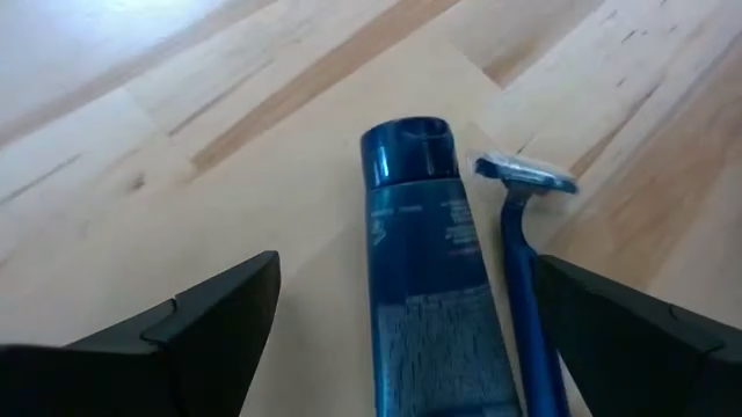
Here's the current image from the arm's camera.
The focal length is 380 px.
If a tape measure were stretched from the thin blue disposable razor at 524,266 to the flat cap at 409,153, which way would it unroll in the image, right or left?

left

If the arm picks up the flat cap at 409,153 and sets it down on the thin blue disposable razor at 524,266, is its sideways motion in the image leftward?

no

If this picture were rotated 90 degrees counterclockwise, which of the flat cap at 409,153 or the thin blue disposable razor at 524,266 would be further left?

the flat cap

